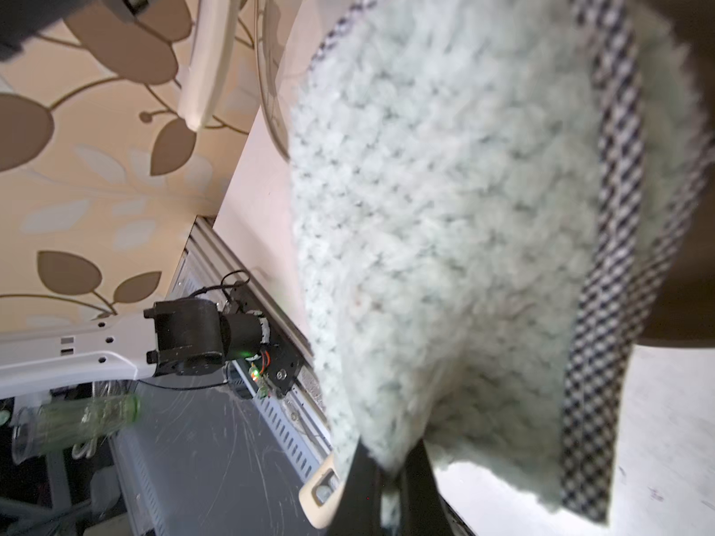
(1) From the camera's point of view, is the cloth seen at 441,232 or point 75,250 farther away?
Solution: Point 75,250 is further.
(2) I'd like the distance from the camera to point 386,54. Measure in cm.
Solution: It's about 7.0 centimeters away.
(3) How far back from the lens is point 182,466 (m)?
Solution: Estimated at 0.592 meters.
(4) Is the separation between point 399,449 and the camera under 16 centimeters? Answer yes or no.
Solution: yes
